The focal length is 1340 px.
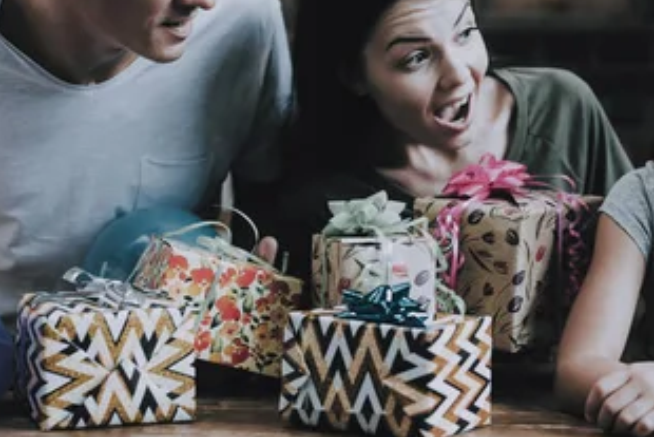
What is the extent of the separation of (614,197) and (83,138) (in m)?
0.76

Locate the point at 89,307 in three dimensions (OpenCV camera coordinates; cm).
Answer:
(-23, 9, 133)

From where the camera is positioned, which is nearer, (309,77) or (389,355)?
(389,355)

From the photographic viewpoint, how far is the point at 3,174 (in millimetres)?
1912

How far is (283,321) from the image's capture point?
1.49 m

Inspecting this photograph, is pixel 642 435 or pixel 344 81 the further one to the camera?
pixel 344 81

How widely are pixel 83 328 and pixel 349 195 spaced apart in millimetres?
526

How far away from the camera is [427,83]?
1.66 metres

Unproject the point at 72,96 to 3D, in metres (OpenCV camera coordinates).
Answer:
(-0.35, -0.17, 1.86)

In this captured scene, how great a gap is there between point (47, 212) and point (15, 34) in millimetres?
253

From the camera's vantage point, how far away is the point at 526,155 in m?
1.82

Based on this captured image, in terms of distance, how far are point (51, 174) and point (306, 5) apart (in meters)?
0.43

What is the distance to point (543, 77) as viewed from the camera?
1.91 metres

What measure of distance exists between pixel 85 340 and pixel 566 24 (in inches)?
87.5

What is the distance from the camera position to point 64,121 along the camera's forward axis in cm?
187

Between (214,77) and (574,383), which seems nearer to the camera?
(574,383)

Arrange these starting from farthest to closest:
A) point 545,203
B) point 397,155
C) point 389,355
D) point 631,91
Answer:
1. point 631,91
2. point 397,155
3. point 545,203
4. point 389,355

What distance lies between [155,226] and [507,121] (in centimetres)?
52

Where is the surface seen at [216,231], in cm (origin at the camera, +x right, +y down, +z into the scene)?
(-14, 2, 167)

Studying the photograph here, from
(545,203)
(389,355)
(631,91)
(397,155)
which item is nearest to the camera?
(389,355)

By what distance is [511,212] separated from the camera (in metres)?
1.46

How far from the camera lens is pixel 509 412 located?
141cm

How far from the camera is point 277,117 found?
1954mm
